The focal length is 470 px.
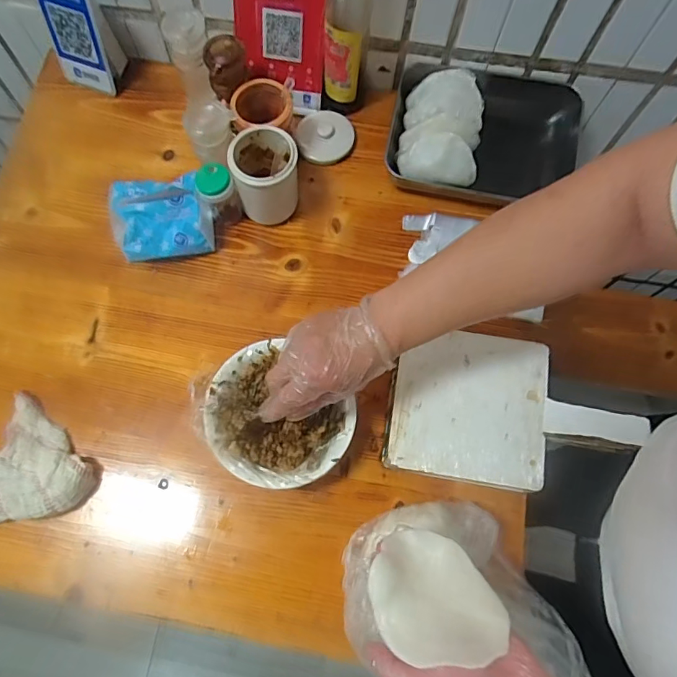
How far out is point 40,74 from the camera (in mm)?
819

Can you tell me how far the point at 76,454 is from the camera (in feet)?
1.799

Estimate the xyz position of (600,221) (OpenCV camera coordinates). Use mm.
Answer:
(180, -79, 345)

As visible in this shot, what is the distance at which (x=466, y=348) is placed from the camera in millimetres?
573

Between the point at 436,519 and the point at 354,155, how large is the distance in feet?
1.707

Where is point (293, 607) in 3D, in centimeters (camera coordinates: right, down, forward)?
(-5.1, 30.6, 49.7)

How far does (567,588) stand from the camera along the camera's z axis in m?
0.886

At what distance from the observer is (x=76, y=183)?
690mm

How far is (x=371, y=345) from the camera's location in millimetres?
430

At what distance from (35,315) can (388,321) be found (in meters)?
0.488

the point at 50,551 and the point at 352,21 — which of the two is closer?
the point at 50,551

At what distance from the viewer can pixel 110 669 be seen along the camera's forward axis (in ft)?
3.392

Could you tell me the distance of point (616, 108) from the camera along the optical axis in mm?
734

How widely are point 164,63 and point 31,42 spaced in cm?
22.4

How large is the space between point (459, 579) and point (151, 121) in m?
0.741

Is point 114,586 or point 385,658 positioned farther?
point 114,586

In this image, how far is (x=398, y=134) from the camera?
71.2cm

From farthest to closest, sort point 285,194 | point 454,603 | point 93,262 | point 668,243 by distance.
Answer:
1. point 285,194
2. point 93,262
3. point 454,603
4. point 668,243

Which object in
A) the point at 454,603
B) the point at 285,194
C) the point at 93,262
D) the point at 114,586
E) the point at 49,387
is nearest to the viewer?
the point at 454,603

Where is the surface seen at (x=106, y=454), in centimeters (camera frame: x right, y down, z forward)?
(-29.4, 14.7, 55.9)

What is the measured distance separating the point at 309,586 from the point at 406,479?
169mm

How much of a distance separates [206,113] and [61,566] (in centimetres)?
57.4

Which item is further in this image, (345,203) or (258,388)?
(345,203)
